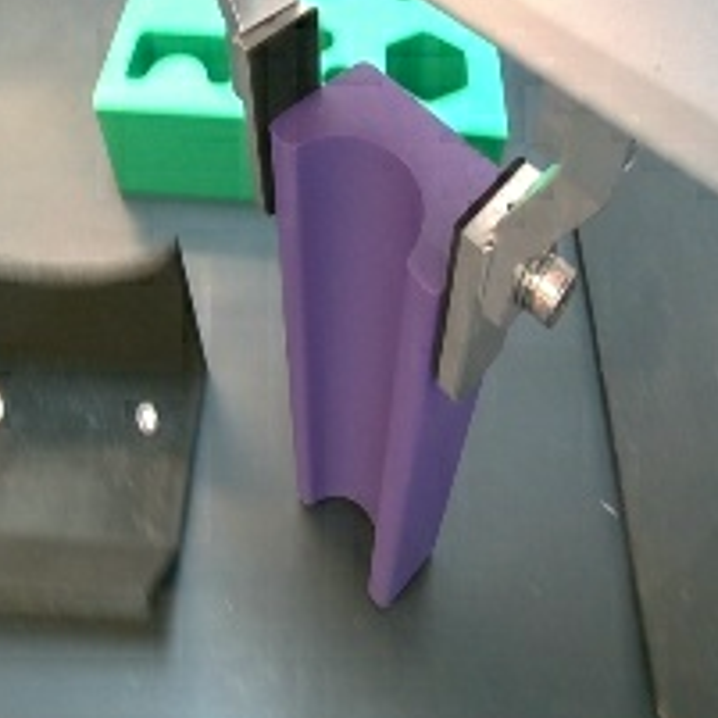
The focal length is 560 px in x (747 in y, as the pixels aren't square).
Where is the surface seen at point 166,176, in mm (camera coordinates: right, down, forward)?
(-116, -82, 331)

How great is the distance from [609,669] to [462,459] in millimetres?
92

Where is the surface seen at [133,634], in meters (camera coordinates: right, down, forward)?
(-0.096, 0.088, 0.233)

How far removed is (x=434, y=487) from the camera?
0.199 meters

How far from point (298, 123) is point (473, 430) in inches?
6.72

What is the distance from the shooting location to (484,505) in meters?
0.267

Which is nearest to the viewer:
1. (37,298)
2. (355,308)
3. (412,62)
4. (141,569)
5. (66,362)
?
(355,308)

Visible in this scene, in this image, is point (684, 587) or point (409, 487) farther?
point (684, 587)

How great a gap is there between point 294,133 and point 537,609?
0.188m

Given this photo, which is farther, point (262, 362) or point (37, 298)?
point (262, 362)

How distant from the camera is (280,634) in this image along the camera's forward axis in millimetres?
236

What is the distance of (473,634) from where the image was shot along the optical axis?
9.47 inches

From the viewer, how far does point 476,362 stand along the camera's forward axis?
137 mm

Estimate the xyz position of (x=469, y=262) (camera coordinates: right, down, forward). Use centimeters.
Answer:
(2.3, -1.5, 11.8)

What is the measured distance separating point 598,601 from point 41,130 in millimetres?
390

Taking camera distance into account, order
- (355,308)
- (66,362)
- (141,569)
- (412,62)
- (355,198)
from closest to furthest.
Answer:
1. (355,198)
2. (355,308)
3. (141,569)
4. (66,362)
5. (412,62)

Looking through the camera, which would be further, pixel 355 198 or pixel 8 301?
pixel 8 301

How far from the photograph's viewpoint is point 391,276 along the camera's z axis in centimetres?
16.6

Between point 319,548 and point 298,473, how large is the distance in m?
0.028

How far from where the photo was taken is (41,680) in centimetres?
22.3

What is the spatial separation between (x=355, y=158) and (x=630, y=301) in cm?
20.5

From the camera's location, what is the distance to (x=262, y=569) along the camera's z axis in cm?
24.8

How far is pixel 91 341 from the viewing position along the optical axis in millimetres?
266
